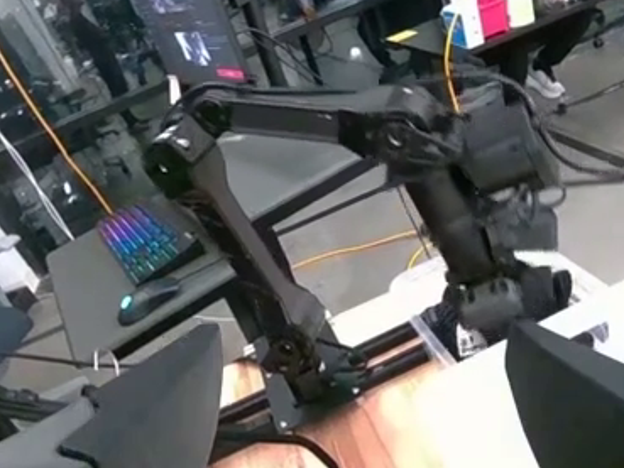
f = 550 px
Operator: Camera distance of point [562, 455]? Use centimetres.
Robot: approx. 8.4 centimetres
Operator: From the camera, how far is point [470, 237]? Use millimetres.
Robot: approx. 519 millimetres
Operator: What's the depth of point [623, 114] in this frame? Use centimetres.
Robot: approx. 297.3 centimetres
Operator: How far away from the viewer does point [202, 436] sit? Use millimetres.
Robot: approx. 90 millimetres
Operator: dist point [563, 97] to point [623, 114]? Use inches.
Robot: approx. 16.5 inches
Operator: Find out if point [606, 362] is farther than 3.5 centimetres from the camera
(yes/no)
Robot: yes
